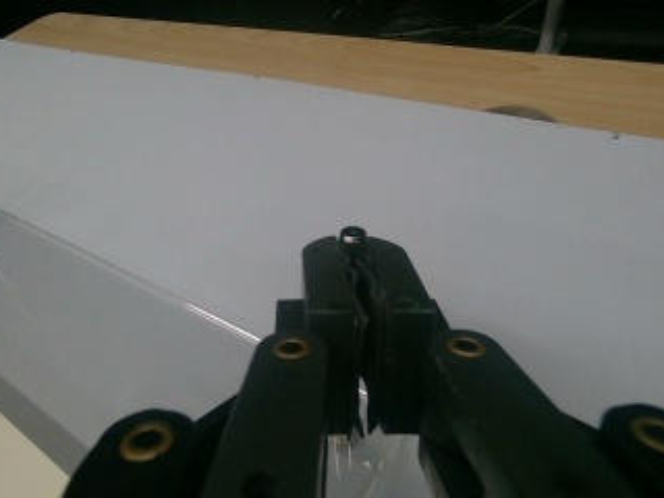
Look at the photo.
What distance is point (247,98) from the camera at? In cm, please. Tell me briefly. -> Point (247,98) sits 27.2 centimeters from the camera.
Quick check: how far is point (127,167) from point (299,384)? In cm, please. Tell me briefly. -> The distance separating point (127,167) and point (299,384) is roughly 22.0 centimeters.
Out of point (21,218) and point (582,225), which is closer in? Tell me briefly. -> Of point (21,218) and point (582,225), the lower depth value goes to point (582,225).
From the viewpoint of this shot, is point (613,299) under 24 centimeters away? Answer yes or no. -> Yes
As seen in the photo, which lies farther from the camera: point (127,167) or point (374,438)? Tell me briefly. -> Of the pair point (127,167) and point (374,438), the one farther out is point (127,167).
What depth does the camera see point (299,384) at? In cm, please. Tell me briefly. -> The distance from the camera to point (299,384) is 6.2 centimeters.
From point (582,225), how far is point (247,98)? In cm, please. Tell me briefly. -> A straight line from point (582,225) to point (247,98) would be 19.4 centimeters long.
